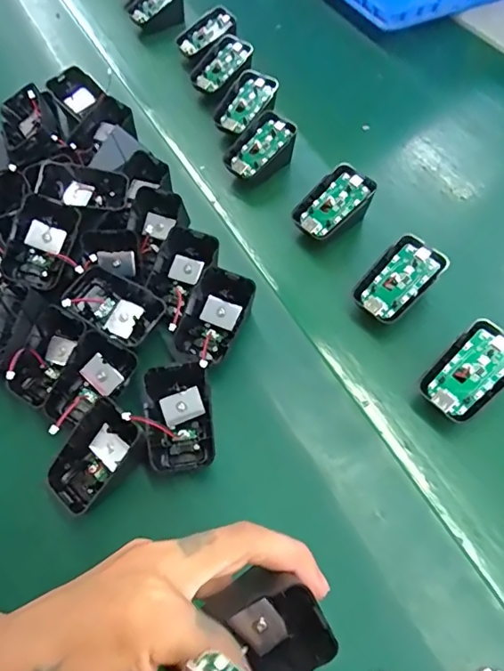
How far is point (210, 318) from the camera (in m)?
0.348
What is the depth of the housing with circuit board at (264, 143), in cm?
47.5
